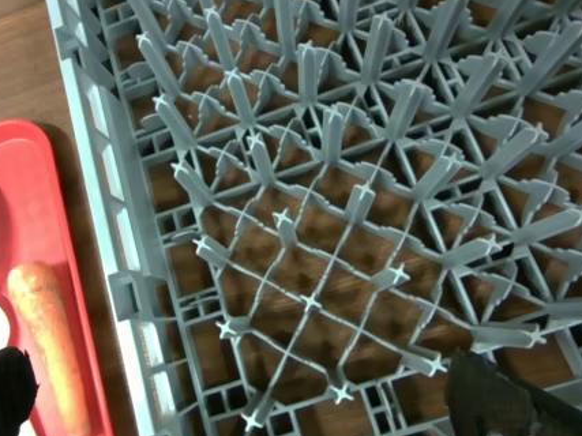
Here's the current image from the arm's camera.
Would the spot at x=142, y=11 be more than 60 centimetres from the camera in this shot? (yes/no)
no
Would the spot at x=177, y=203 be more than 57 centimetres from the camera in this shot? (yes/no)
no
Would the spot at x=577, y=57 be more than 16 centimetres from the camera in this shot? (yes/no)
yes
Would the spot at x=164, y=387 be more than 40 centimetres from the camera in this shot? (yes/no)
no
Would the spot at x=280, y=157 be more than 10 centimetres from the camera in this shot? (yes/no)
yes
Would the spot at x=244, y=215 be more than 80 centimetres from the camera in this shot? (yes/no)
no
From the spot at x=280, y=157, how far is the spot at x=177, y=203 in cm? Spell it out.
nine centimetres
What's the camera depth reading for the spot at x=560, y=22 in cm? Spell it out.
thirty-seven centimetres
